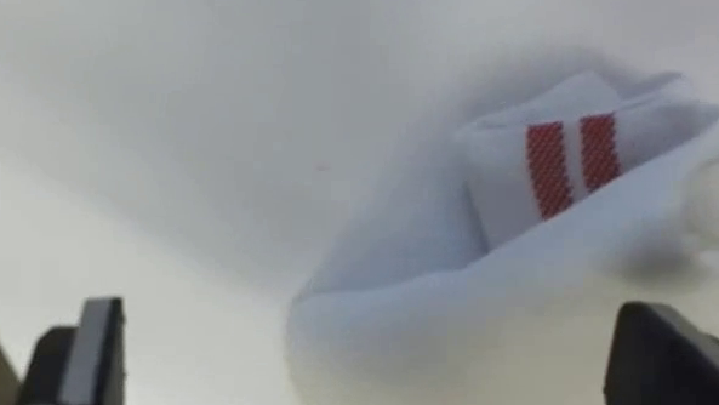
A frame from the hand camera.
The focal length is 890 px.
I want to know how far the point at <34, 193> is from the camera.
28.2cm
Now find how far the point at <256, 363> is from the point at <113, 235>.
6.6cm
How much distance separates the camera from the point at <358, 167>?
28.6cm
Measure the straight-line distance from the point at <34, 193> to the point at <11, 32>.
5.3cm
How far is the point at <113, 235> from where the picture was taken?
28.7cm
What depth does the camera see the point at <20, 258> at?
28.7cm
